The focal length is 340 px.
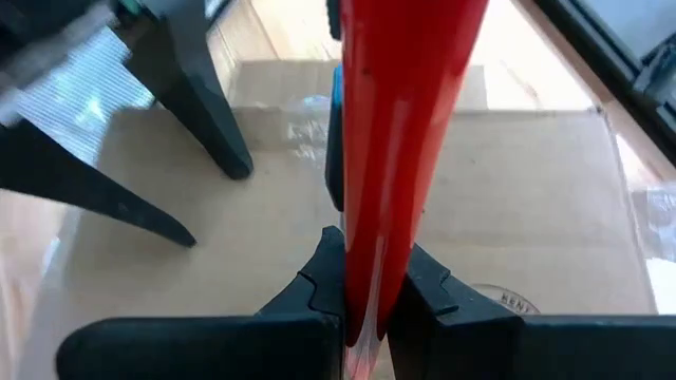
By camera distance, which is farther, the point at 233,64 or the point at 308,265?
the point at 233,64

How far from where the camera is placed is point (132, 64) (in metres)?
0.141

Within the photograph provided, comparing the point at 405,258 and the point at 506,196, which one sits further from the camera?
the point at 506,196

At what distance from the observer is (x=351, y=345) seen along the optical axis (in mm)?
80

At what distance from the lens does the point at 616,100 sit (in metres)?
0.296

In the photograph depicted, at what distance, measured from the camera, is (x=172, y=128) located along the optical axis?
176 mm

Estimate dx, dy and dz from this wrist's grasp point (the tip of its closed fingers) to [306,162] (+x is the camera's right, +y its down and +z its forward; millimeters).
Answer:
(-24, -32, 56)

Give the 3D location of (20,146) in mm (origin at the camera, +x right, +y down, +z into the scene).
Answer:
(-95, -13, 102)

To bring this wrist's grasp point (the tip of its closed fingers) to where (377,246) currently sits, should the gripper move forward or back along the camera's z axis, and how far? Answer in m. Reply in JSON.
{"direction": "back", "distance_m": 0.047}

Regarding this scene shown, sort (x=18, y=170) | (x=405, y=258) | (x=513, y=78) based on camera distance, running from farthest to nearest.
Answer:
1. (x=513, y=78)
2. (x=18, y=170)
3. (x=405, y=258)

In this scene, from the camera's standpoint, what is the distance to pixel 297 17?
33.6 cm

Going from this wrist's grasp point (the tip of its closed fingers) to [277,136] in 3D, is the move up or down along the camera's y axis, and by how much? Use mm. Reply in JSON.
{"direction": "up", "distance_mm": 45}

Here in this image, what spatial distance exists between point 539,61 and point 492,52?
42 millimetres

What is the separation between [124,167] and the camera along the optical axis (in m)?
0.173

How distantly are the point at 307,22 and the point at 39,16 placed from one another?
0.266m

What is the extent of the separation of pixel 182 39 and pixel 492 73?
27.2 cm

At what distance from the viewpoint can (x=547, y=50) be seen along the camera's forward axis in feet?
1.031

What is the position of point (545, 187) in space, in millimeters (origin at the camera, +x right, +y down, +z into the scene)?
(92, -1, 149)

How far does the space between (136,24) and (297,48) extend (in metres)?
0.213

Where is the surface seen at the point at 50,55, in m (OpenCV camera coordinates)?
(-0.090, -0.043, 0.108)

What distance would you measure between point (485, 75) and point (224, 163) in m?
0.256

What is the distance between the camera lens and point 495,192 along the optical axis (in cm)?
15.0

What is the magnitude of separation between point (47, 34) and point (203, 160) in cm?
7.7

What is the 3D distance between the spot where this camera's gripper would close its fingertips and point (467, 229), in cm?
5.9

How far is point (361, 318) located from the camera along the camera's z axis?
0.074 m

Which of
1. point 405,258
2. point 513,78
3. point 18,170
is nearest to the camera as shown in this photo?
point 405,258
